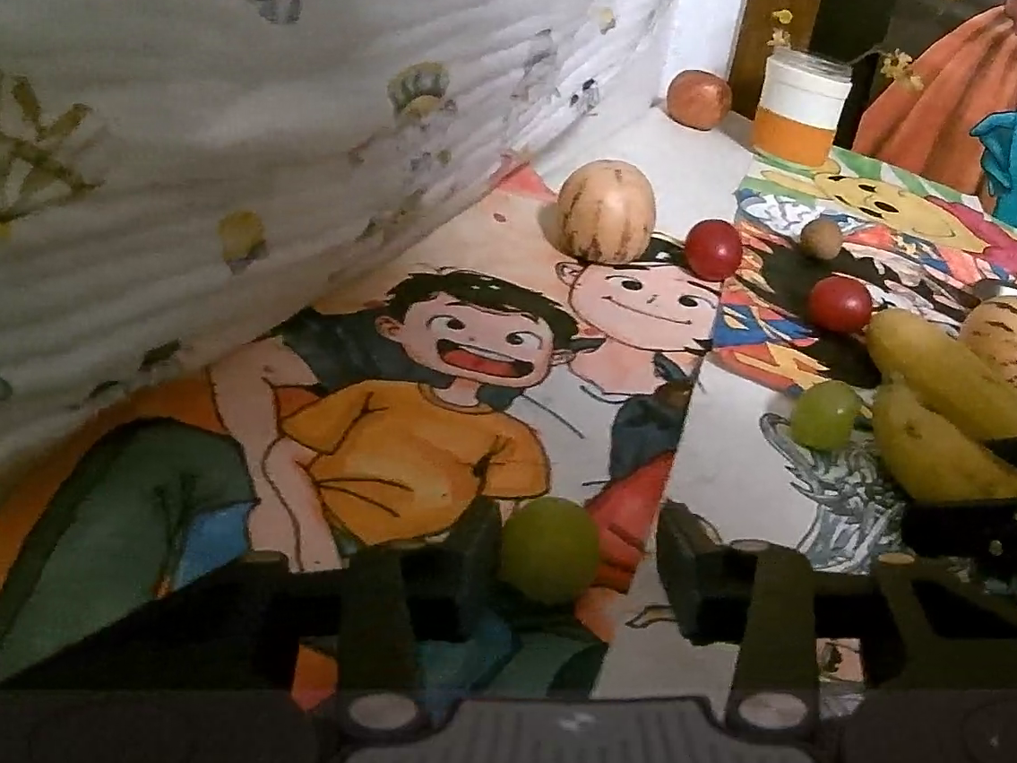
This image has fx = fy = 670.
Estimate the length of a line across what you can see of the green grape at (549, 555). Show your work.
Real size ~ 2.7 cm
Endpoints: (544, 605), (555, 497)
Size in pixels = sqrt((555 - 544)**2 + (605 - 497)**2) = 109 px
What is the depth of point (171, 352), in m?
0.152
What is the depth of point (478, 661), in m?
0.142
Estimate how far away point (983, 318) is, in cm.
29.1
